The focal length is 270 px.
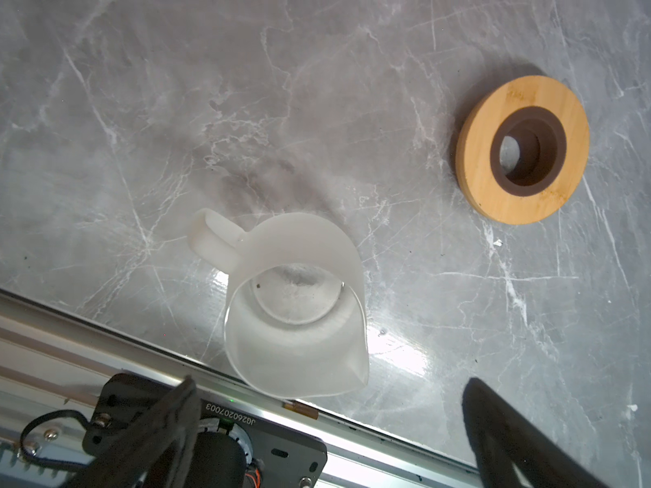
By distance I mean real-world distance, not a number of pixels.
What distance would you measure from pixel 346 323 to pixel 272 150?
5.55 inches

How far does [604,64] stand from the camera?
21.7 cm

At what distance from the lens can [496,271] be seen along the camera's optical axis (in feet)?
0.800

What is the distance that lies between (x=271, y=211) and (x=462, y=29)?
19.6 cm

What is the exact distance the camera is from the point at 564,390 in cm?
27.6

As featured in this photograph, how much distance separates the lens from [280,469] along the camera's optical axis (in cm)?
25.5

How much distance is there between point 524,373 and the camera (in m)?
0.267

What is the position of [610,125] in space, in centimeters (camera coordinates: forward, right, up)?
(22.7, 24.5, 9.6)

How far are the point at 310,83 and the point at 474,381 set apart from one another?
199 millimetres

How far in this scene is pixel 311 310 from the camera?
235 mm

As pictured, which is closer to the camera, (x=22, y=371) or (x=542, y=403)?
(x=22, y=371)

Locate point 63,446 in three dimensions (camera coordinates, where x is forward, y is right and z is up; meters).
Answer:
(0.236, -0.218, -0.158)

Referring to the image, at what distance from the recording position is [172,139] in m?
0.201

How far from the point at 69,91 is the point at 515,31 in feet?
1.081

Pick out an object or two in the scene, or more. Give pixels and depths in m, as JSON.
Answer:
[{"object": "frosted jug", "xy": [293, 304], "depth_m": 0.233}]

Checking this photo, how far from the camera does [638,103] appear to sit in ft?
0.741

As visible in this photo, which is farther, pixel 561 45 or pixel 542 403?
pixel 542 403
